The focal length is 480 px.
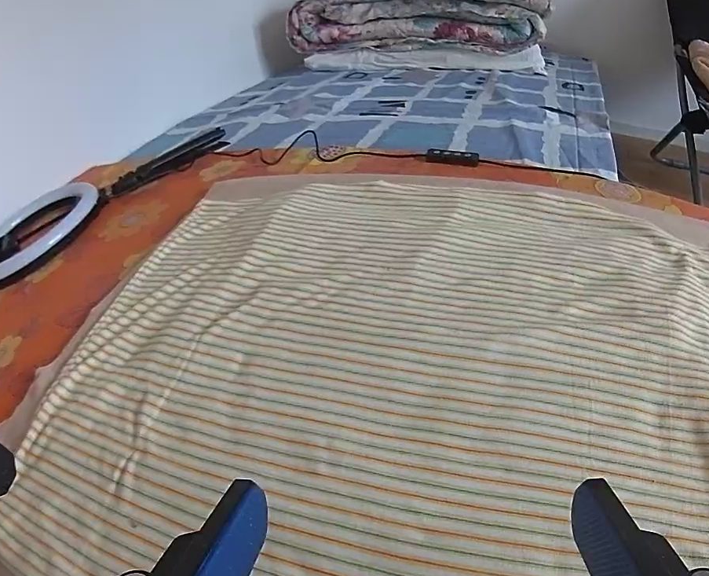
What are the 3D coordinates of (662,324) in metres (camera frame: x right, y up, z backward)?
(0.232, -0.021, -0.313)

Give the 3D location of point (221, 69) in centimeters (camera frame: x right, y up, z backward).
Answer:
(-38.6, 62.2, -123.9)

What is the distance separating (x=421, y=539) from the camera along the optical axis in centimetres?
21.9

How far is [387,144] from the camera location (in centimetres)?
75.0

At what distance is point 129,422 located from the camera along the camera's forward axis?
0.310 meters

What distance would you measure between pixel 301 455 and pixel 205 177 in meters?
0.525

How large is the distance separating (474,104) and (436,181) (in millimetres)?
475

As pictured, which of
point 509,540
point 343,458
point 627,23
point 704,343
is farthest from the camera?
point 627,23

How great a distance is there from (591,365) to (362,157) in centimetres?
44.9

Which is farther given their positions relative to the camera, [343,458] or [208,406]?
[208,406]

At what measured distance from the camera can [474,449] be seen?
0.259 metres

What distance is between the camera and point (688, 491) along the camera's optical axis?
211mm

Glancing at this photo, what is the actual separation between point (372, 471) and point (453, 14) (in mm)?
1255

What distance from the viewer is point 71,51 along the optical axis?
78.4cm

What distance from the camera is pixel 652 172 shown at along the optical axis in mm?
1299

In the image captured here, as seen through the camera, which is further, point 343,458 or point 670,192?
point 670,192

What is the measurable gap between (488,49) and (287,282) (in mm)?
1091

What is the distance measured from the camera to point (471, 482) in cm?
24.2

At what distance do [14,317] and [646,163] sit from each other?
1.676 meters

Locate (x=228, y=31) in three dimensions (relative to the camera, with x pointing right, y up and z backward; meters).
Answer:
(-0.378, 0.745, -1.225)

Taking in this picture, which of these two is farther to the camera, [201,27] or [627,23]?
[627,23]

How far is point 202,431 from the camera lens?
0.975 feet

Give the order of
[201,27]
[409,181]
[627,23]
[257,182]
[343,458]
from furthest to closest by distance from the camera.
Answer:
[627,23], [201,27], [257,182], [409,181], [343,458]
